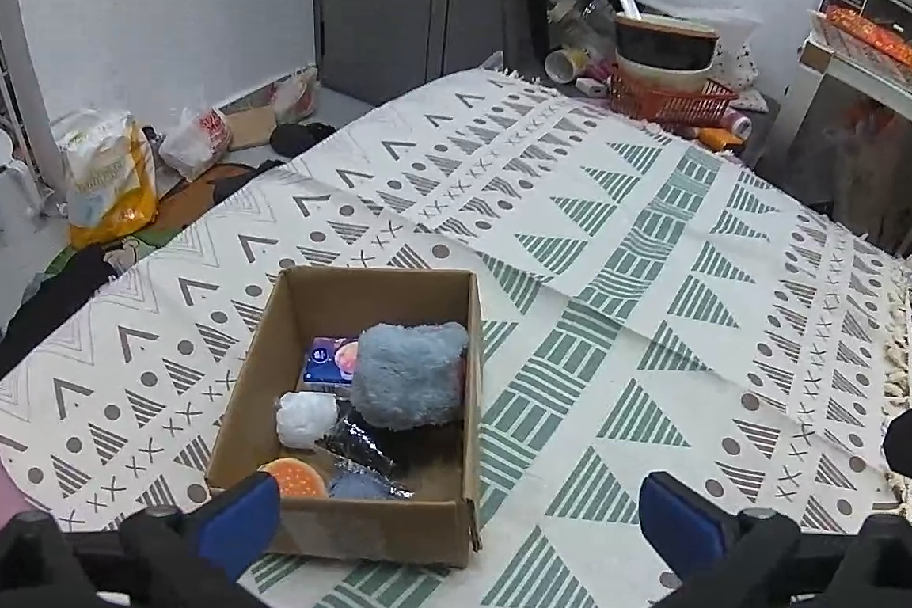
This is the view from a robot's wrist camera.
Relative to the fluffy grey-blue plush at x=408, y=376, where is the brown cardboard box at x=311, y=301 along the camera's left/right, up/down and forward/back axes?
Left 8.7 centimeters; up 5.3 centimeters; forward 9.8 centimeters.

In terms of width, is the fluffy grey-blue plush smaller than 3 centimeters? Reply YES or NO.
NO.

